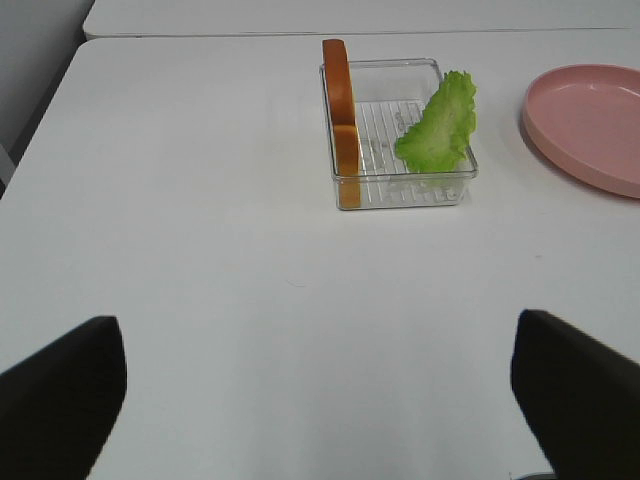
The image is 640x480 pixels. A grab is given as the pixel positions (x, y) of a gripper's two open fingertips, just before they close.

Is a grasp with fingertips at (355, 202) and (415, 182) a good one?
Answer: No

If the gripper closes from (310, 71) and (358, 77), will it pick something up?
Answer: Yes

